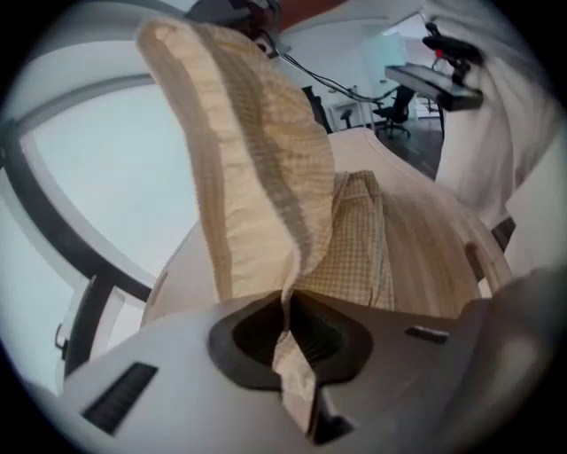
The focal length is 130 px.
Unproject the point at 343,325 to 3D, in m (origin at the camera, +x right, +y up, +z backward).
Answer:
(0.029, -0.049, -0.053)

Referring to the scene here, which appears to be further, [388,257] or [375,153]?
[375,153]

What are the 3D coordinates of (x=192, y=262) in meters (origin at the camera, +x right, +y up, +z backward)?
(-0.247, -0.100, -0.312)

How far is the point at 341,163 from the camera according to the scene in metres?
0.327

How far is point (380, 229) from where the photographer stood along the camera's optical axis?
0.162m

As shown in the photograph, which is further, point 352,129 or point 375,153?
point 352,129

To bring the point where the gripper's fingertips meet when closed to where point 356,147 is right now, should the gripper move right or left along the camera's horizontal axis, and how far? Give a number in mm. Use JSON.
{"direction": "right", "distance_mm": 223}

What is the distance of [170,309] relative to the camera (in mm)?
230

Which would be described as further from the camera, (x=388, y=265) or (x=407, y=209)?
(x=407, y=209)

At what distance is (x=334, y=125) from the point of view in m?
2.199

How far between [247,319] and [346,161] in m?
0.393

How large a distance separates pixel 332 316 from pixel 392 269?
0.124 m

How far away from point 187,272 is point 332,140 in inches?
26.82

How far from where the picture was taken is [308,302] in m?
0.079

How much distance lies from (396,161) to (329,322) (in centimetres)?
36.5

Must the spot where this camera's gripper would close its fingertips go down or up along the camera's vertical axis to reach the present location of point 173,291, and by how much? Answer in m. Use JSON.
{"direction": "down", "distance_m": 0.118}

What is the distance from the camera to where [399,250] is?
138 millimetres

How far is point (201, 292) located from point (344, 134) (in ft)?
2.384

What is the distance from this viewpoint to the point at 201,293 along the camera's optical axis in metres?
0.226

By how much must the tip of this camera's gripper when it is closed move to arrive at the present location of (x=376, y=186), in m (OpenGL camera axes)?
(0.155, 0.122, -0.093)

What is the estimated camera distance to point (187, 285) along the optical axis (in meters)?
0.259

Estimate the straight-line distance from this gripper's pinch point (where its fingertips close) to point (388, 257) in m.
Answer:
0.128

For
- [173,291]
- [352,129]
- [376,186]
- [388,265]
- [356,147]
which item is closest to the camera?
[388,265]

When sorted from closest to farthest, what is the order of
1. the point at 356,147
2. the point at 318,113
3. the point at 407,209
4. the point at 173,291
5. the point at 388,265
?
the point at 388,265, the point at 407,209, the point at 173,291, the point at 356,147, the point at 318,113

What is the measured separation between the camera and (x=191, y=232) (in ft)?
1.482

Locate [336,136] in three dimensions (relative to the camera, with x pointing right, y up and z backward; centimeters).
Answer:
(22.5, 38.5, -49.4)

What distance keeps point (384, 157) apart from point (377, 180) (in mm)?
114
